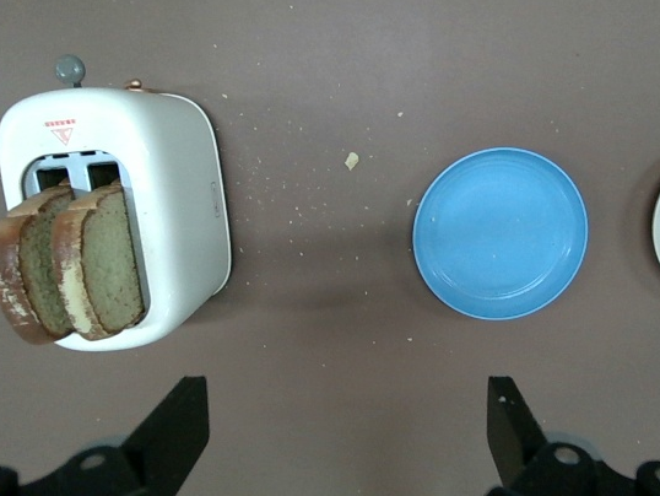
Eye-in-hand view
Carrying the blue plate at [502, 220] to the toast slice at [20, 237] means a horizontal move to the left in the frame.
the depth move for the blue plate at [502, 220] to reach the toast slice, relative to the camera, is closer
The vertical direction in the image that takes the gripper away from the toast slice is down.
